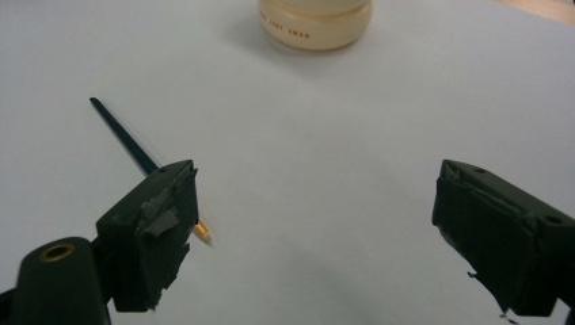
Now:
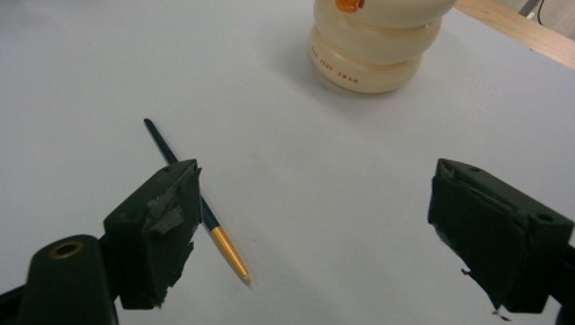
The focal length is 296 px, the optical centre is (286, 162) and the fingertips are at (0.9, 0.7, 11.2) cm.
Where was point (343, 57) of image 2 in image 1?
[293, 14]
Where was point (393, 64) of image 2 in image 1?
[347, 11]
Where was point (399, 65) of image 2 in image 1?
[353, 12]
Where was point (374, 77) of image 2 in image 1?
[328, 30]
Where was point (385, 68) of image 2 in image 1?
[336, 18]
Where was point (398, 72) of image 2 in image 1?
[352, 21]
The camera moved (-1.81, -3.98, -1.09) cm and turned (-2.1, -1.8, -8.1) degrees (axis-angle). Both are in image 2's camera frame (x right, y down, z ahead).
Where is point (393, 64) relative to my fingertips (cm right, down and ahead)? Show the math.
Match in image 1: (347, 11)
Lens distortion: small
Corrected for the turn = (347, 11) rotated by (2.1, 1.8, 8.1) degrees = (380, 7)
Parallax in y = 7 - 64 = -57 px
Pixels from centre = 7 - 162 = -155 px
Depth = (focal length · move down - pixels from centre · move ahead) / parallax = (296 · (-3.98) - (-155) · (-1.09)) / (-57) = (-1178.08 - 168.95) / (-57) = -1347.03 / (-57) = 23.6 cm
Right of the camera = (x - centre x) · depth / focal length = (393 - 286) · 23.6 / 296 = 8.5 cm
Down from the camera = (y - centre y) · depth / focal length = (64 - 162) · 23.6 / 296 = -7.8 cm
Offset = (right, down, depth) - fingertips = (8.5, -7.8, 23.6) - (0.9, 0.7, 11.2) = (7.6, -8.5, 12.4) cm
Between the fingers? no
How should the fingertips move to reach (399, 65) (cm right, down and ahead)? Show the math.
Match in image 1: (353, 12)
Lens distortion: small
Corrected for the turn = (353, 12) rotated by (2.1, 1.8, 8.1) degrees = (386, 9)
Parallax in y = 9 - 65 = -56 px
Pixels from centre = 9 - 162 = -153 px
Depth = (focal length · move down - pixels from centre · move ahead) / parallax = (296 · (-3.98) - (-153) · (-1.09)) / (-56) = (-1178.08 - 166.77) / (-56) = -1344.85 / (-56) = 24.0 cm
Right of the camera = (x - centre x) · depth / focal length = (399 - 286) · 24.0 / 296 = 9.2 cm
Down from the camera = (y - centre y) · depth / focal length = (65 - 162) · 24.0 / 296 = -7.9 cm
Offset = (right, down, depth) - fingertips = (9.2, -7.9, 24.0) - (0.9, 0.7, 11.2) = (8.3, -8.6, 12.8) cm
Between the fingers? no
